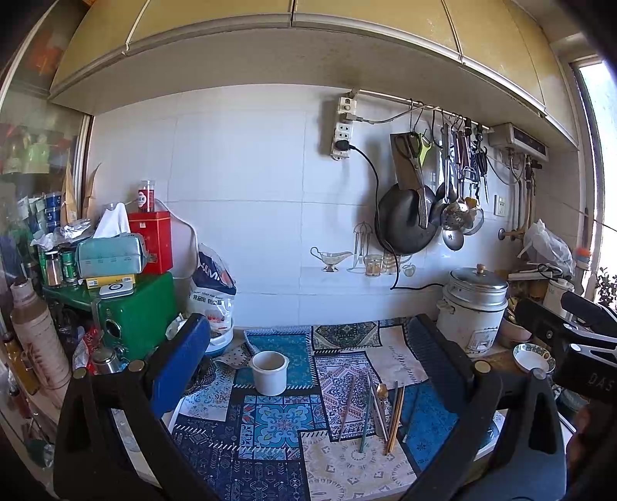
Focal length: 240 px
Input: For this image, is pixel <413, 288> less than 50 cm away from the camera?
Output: No
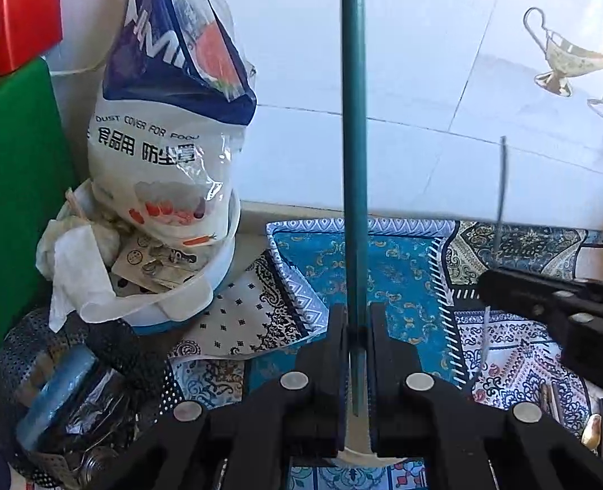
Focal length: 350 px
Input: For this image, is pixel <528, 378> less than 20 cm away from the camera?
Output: No
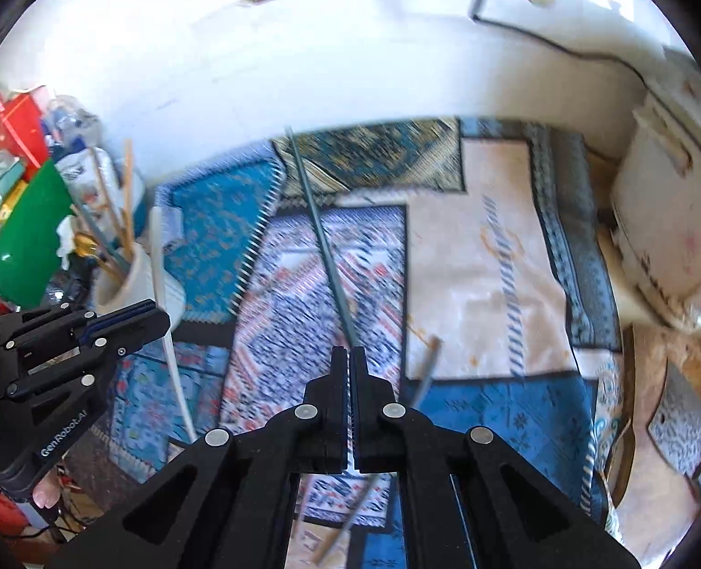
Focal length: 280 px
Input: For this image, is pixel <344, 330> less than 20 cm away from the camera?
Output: No
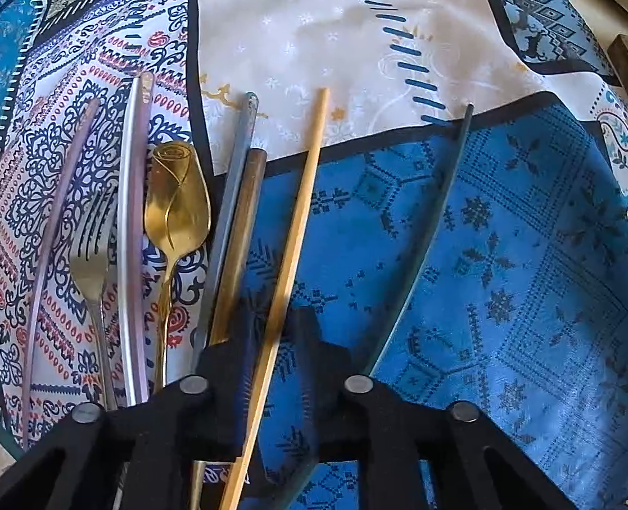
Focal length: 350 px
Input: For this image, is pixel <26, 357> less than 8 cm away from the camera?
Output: No
